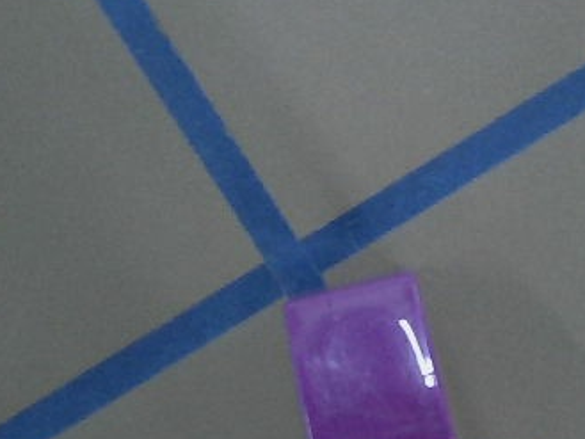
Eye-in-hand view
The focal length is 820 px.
Query: What's the depth to the purple brick seen at x=363, y=379?
Result: About 17.5 centimetres
Query: So how far away from us is the spot at pixel x=182, y=438 in this picture?
Result: About 21.0 centimetres
Query: Estimate the camera's range to the spot at pixel x=43, y=15.
Result: About 21.4 centimetres
Query: dist the purple brick seen at x=363, y=379 to the spot at pixel x=18, y=363?
Result: About 9.3 centimetres
Query: At what distance from the camera does the spot at pixel x=18, y=363 appear?
Result: About 21.5 centimetres
Query: distance from camera to the spot at pixel x=527, y=381?
Result: About 19.9 centimetres
